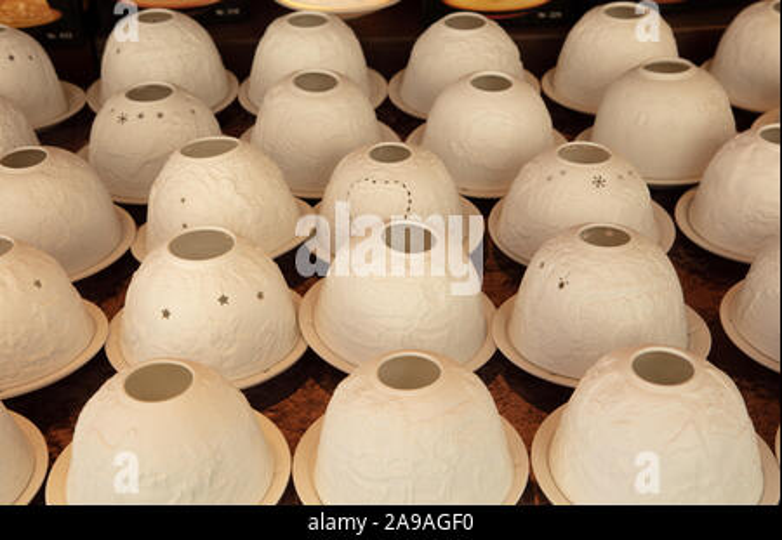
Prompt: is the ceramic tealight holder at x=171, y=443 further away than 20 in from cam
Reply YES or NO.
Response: YES

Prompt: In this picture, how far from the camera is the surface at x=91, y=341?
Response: 98.8 cm

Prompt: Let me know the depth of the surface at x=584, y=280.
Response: 93.3 cm

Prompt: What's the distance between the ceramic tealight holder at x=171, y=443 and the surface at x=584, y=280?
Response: 25.6 cm

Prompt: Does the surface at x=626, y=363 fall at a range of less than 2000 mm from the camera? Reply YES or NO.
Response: YES

